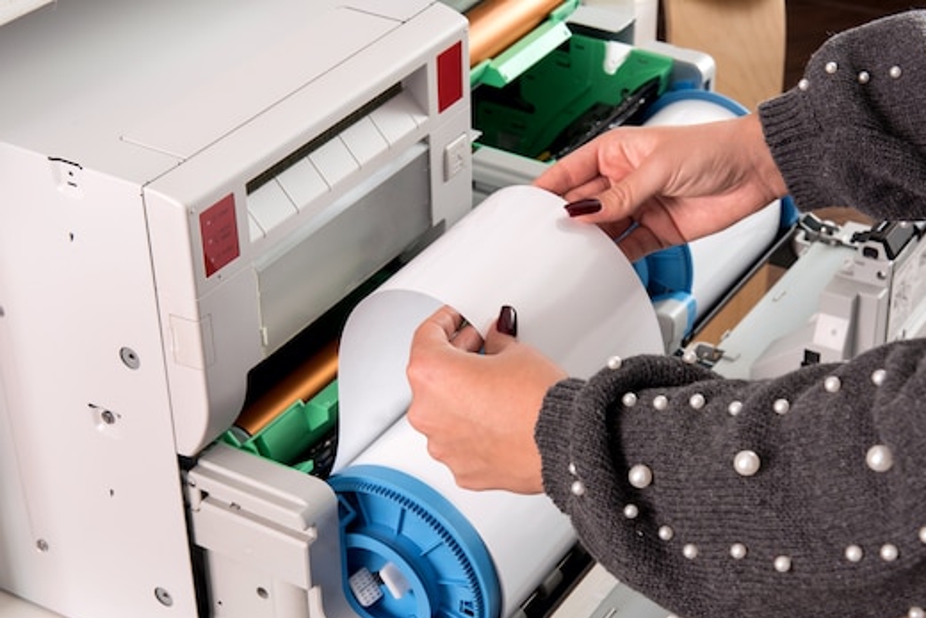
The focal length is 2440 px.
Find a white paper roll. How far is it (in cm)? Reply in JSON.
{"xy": [552, 317], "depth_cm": 140.6}
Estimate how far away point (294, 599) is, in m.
1.394
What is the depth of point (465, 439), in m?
1.244
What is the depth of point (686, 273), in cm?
158.7
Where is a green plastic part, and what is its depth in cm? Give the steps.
Pixel: (567, 97)
Opposite edges: (479, 130), (668, 57)
Size in pixels = sqrt((668 - 479)^2 + (130 - 57)^2) = 203 px
Actual size ≈ 14.6 cm
Distance from the camera = focal length * actual size / size in pixels = 2440 * 14.6 / 203 = 175.5 cm
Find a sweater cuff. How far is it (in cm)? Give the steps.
Pixel: (556, 439)
Opposite edges: (554, 503), (563, 380)
Size in pixels = sqrt((563 - 554)^2 + (503 - 380)^2) = 123 px
Actual size ≈ 5.9 cm
Distance from the camera = focal length * actual size / size in pixels = 2440 * 5.9 / 123 = 117.0 cm
